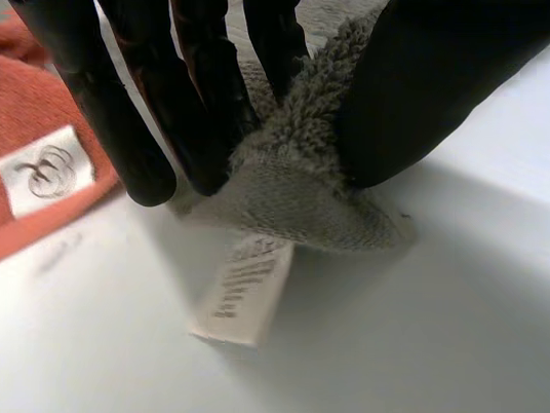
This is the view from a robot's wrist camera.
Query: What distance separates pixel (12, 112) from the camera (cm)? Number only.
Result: 21.1
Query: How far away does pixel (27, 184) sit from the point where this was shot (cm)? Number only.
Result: 21.1
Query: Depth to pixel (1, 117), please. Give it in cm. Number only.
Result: 21.0
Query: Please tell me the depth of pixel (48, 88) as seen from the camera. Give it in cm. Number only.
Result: 21.2
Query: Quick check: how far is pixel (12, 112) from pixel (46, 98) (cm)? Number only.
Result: 2.0
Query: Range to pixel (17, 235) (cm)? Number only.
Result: 21.6
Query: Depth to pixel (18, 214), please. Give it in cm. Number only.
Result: 21.2
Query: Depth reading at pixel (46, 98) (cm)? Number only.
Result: 21.1
